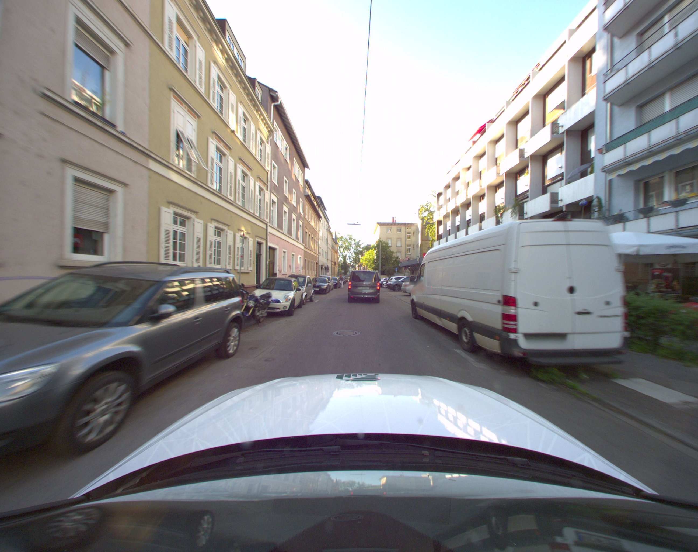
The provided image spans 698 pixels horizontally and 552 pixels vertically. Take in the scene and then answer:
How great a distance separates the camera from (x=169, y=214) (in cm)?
852

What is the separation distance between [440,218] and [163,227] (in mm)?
48860

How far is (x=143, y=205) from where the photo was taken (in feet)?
24.9

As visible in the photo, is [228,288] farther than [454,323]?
No

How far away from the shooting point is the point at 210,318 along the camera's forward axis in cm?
414

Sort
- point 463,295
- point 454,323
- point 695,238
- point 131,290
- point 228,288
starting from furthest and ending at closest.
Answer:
point 695,238, point 454,323, point 463,295, point 228,288, point 131,290

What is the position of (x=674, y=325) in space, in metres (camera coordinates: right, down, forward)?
(5.78, 0.90, 4.70)

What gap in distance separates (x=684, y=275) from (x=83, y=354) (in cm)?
1789

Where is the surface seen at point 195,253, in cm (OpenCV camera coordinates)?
(-605, -80, 999)

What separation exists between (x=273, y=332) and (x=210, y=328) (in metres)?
2.82

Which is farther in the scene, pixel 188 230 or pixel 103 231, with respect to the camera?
pixel 188 230

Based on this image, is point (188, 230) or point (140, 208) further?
point (188, 230)

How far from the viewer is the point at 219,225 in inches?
462

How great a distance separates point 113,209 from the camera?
6.71 m

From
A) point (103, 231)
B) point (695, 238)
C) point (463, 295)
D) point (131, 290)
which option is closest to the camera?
point (131, 290)

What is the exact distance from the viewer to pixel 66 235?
5.55 meters

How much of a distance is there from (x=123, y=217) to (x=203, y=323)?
5388 millimetres

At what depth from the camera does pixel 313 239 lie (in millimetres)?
37489

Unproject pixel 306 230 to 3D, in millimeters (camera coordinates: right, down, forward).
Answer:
(-5806, -5276, 31828)

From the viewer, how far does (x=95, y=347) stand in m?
2.35

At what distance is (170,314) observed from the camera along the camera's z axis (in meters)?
3.22

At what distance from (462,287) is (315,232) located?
35069 mm

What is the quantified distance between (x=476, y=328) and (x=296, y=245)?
2337 cm
